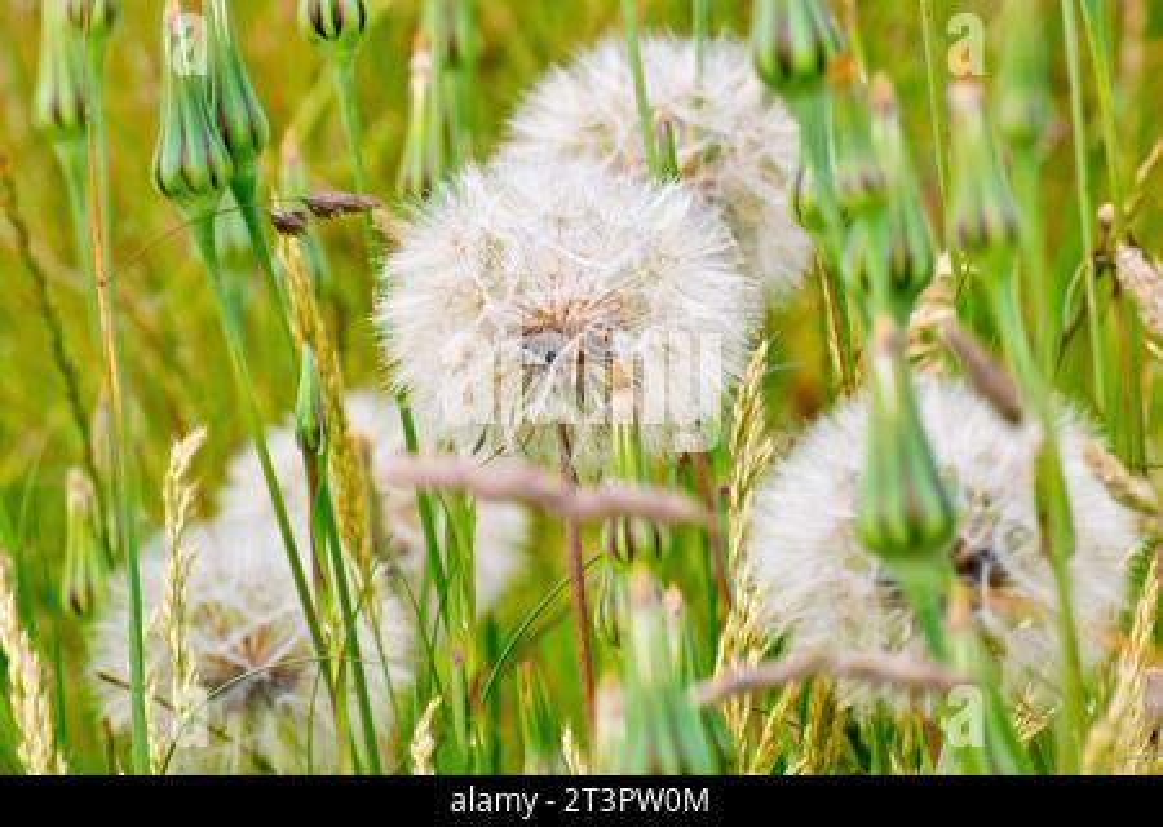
The true length of the unopened flower bud located at (900, 466), not its pixel size, is 45 mm.
When the dandelion-like seed located at (983, 541) and the unopened flower bud located at (900, 466) are compared by camera distance, the farther is the dandelion-like seed.
The real width of the dandelion-like seed located at (983, 541) is roughly 80 mm.
